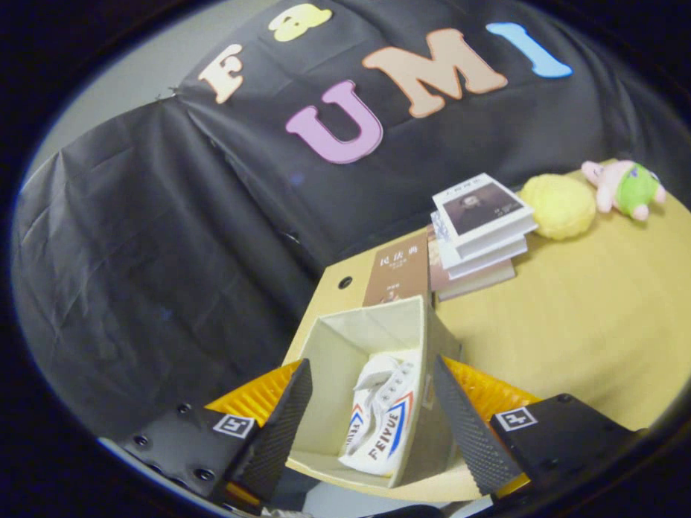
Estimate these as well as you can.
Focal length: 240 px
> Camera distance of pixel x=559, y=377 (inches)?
7.9in
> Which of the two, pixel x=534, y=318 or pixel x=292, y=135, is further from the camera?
pixel x=292, y=135
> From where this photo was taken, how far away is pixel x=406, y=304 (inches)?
11.7in
